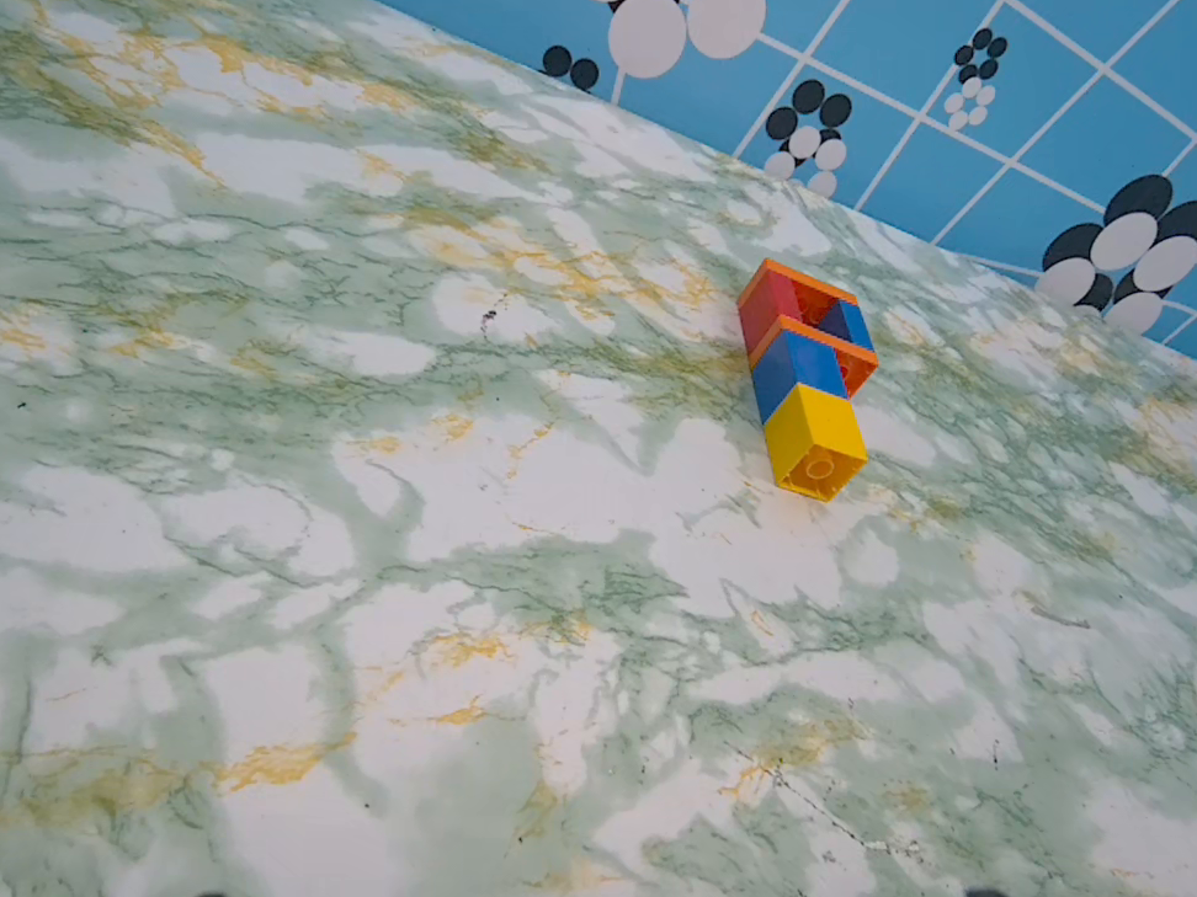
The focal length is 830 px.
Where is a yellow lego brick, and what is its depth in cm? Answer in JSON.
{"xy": [817, 448], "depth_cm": 38.8}
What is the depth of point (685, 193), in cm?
55.6
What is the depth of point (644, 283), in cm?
46.7
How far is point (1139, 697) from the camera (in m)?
0.428
